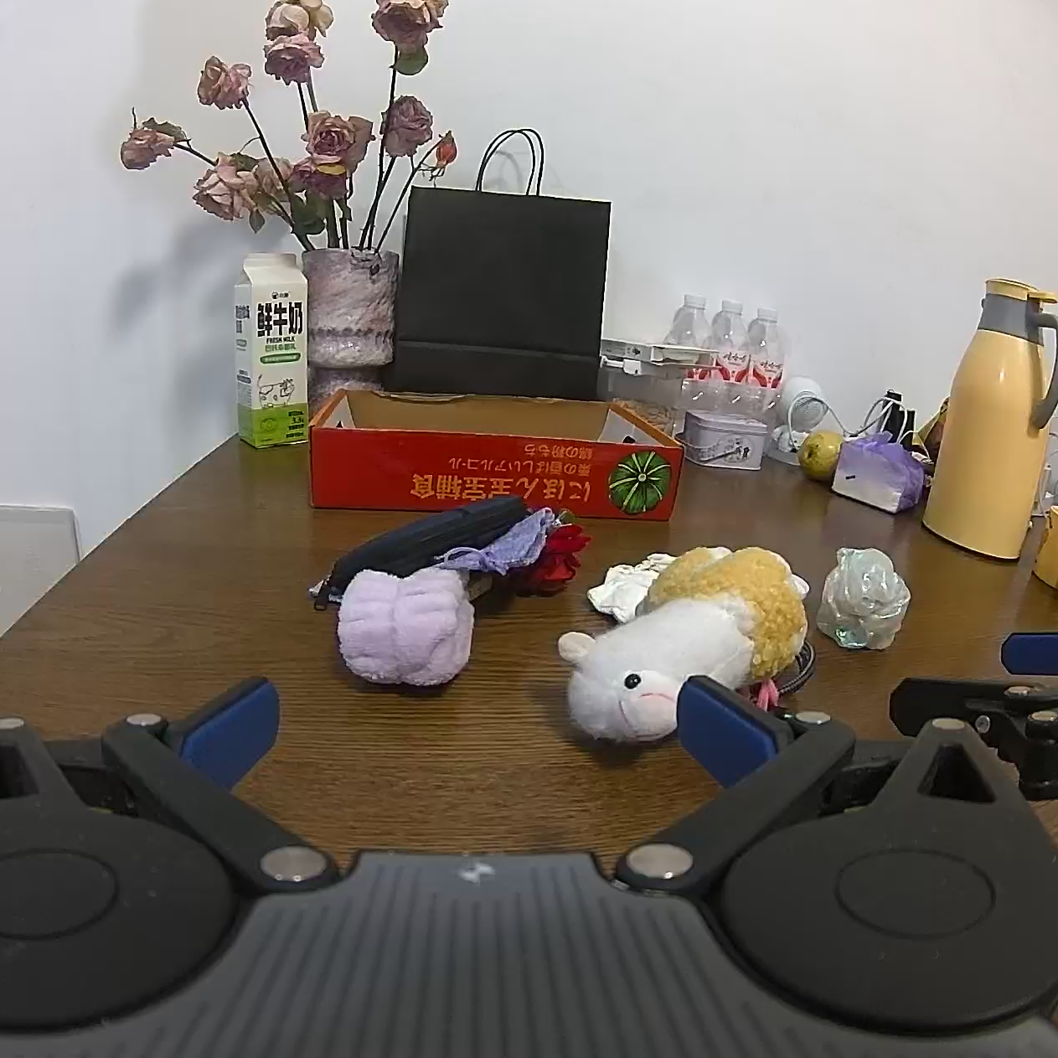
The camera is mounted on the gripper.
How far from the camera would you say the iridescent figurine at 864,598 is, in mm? 335 mm.
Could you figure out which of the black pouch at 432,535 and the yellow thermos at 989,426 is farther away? The yellow thermos.
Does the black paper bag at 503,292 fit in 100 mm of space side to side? No.
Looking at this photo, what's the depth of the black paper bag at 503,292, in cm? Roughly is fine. 73 cm.
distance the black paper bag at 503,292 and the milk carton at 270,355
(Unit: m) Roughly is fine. 0.29 m.
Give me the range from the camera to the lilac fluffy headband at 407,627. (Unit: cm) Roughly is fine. 28 cm.
